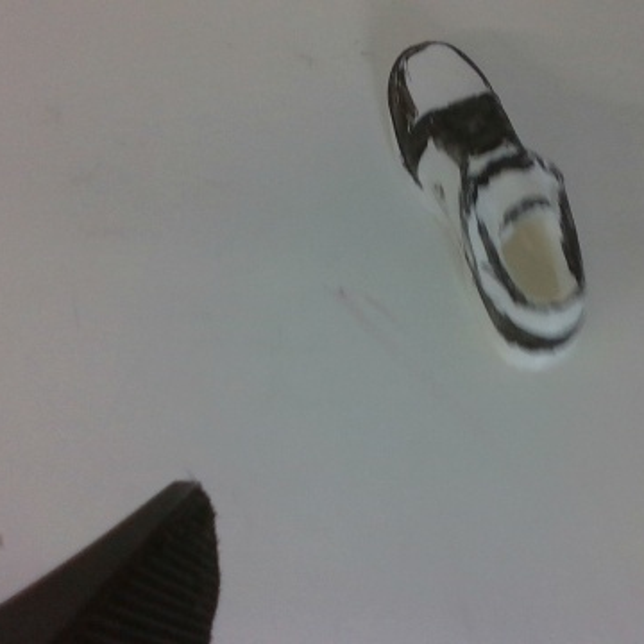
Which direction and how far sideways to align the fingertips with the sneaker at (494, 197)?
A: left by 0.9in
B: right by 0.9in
B
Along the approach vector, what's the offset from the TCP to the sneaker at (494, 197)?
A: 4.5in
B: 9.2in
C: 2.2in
B
